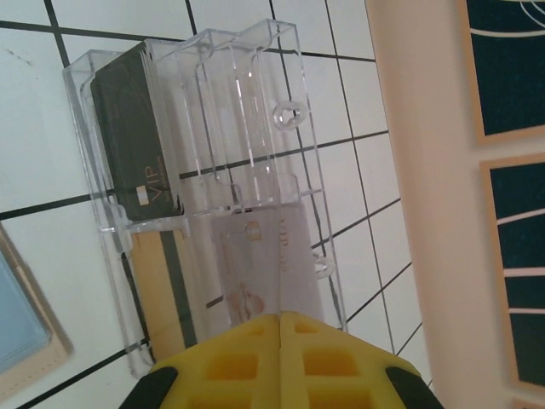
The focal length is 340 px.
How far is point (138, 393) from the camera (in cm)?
5.6
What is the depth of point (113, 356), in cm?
20.7
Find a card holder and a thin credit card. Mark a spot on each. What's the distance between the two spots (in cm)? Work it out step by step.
Card holder: pixel (23, 334), depth ~ 17.1 cm
Thin credit card: pixel (120, 89), depth ~ 19.0 cm
Offset in the image plane ~ 13.9 cm
Depth offset = 19.0 - 17.1 = 1.9 cm
Straight-line distance = sqrt(offset in the image plane**2 + depth offset**2) = sqrt(13.9**2 + 1.9**2) = 14.0 cm
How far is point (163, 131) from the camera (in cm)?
18.2
